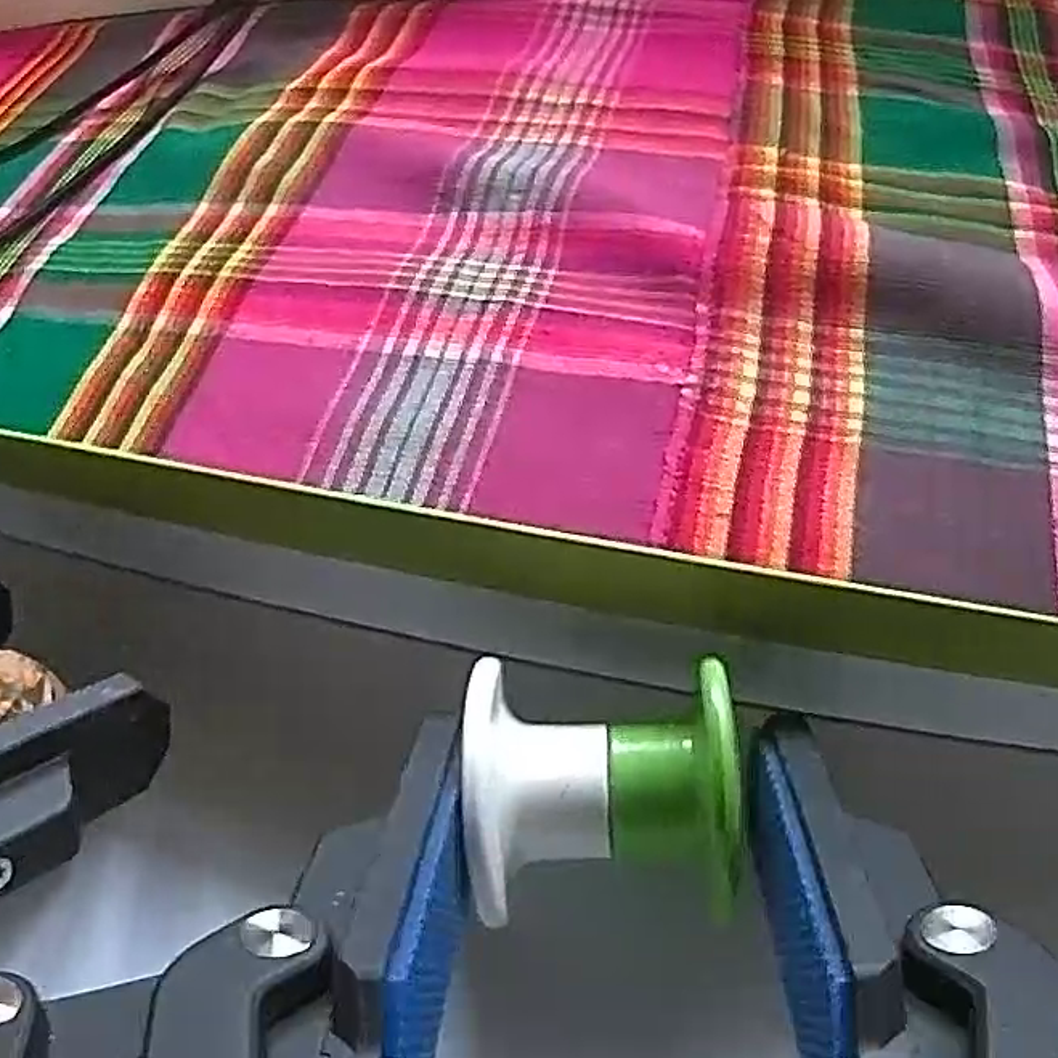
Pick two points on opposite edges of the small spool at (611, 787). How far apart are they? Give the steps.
Actual size ≈ 3.1 cm
Endpoints: (463, 793), (742, 783)
Size in pixels = sqrt((742 - 463)^2 + (793 - 783)^2) = 279 px
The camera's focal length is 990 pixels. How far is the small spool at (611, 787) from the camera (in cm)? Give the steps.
Depth = focal length * actual size / size in pixels = 990 * 3.1 / 279 = 11.0 cm
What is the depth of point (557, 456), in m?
0.173
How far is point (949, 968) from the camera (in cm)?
7.3
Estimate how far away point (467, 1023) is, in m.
0.117
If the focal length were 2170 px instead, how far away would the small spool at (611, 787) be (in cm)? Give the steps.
Depth = focal length * actual size / size in pixels = 2170 * 3.1 / 279 = 24.1 cm
